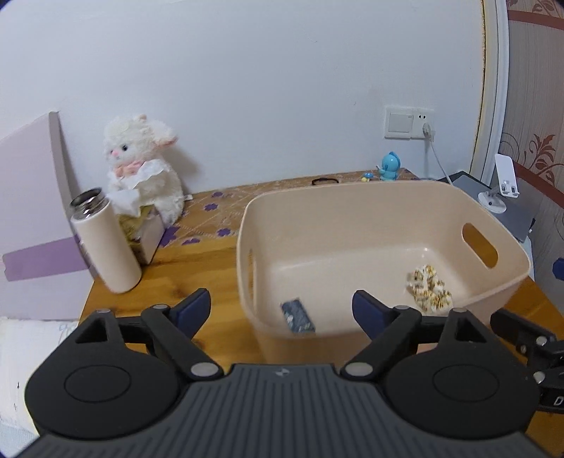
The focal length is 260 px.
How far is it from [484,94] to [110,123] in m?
1.037

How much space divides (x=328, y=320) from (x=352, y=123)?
1.578 feet

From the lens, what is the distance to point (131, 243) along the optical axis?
1.226 ft

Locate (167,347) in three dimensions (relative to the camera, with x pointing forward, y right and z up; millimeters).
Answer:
(68, -35, -35)

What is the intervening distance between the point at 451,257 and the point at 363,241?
0.143m

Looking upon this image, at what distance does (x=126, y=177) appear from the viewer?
1.381 feet

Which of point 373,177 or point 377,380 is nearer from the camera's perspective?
point 377,380

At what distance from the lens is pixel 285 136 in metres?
0.578

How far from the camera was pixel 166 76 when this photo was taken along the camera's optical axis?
439 millimetres

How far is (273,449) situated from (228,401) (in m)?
0.016

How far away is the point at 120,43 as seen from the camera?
0.364m

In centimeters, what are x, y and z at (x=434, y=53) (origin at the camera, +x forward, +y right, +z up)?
(50.5, 40.8, 47.8)

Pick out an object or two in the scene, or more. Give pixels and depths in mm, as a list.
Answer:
- cream steel-capped bottle (104, 243): 299 mm
- small dark printed box (298, 316): 299 mm
- beige plastic tub (353, 197): 340 mm
- wooden table (197, 271): 386 mm
- yellow-flowered fabric scrunchie (428, 290): 298 mm

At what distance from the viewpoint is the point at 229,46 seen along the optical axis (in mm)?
435

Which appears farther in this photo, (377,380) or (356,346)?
(356,346)

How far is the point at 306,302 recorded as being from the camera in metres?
0.329

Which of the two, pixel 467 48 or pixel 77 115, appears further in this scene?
pixel 467 48

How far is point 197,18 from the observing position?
1.252 feet
